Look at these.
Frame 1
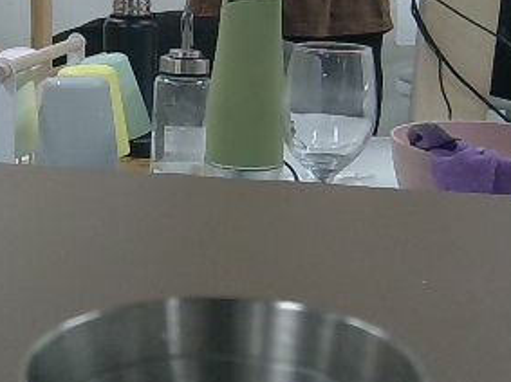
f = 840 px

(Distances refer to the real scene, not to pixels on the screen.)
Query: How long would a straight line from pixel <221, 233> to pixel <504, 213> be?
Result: 7.7 in
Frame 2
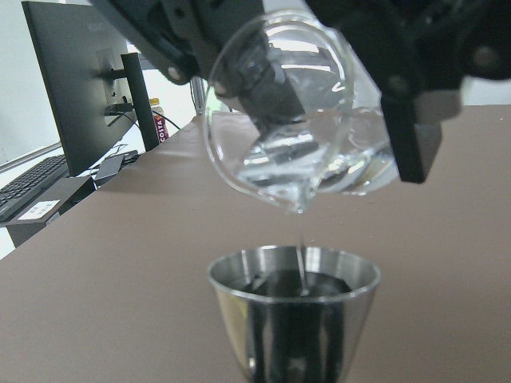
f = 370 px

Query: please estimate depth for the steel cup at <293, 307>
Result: 5.4 in
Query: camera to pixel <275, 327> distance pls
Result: 5.6 in
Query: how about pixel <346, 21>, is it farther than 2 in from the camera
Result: Yep
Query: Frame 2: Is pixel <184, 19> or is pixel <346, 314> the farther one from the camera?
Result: Pixel <346, 314>
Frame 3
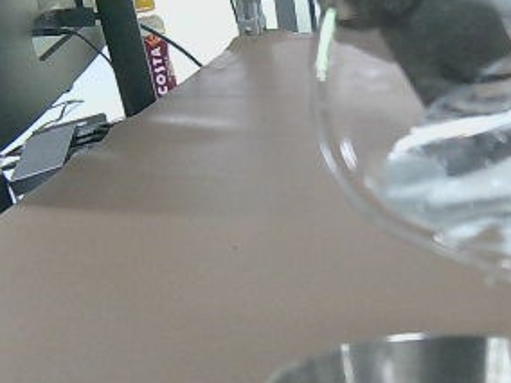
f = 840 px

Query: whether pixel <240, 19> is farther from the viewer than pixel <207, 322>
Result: Yep
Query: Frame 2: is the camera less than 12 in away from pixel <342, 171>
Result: Yep
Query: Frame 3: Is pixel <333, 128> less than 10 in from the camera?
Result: Yep
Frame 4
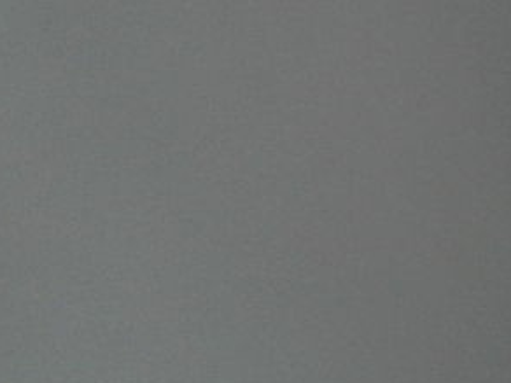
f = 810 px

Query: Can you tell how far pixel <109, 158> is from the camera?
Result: 15.4 in
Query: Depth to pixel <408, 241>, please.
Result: 14.9 in
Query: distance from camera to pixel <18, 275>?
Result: 15.7 in
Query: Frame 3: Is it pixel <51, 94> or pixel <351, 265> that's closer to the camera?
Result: Pixel <351, 265>
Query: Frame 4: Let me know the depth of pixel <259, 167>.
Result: 15.1 in
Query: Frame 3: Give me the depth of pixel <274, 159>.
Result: 31.2 in
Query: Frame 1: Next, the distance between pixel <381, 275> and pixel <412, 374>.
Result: 8.6 in
